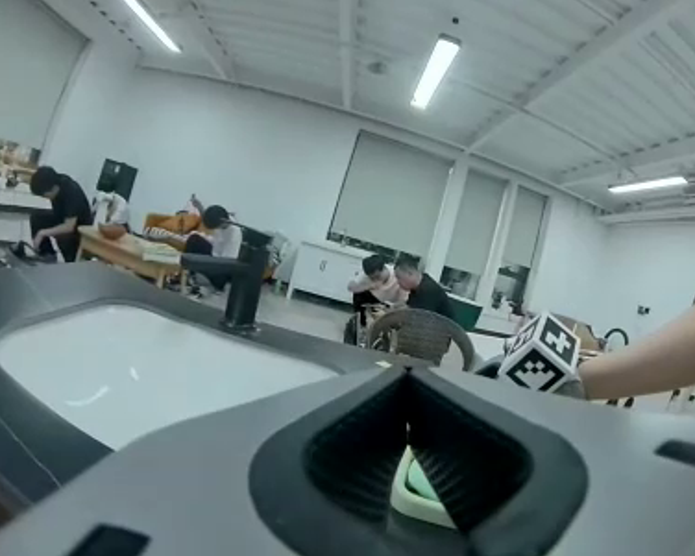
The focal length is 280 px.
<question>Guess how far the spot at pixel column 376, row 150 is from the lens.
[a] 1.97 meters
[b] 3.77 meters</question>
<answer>[b] 3.77 meters</answer>
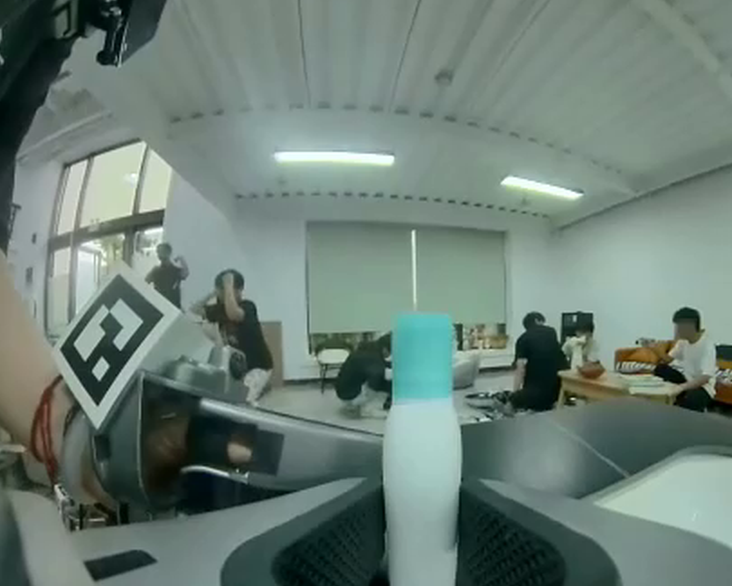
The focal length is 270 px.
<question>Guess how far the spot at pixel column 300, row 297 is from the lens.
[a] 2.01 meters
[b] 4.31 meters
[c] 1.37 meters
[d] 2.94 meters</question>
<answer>[b] 4.31 meters</answer>
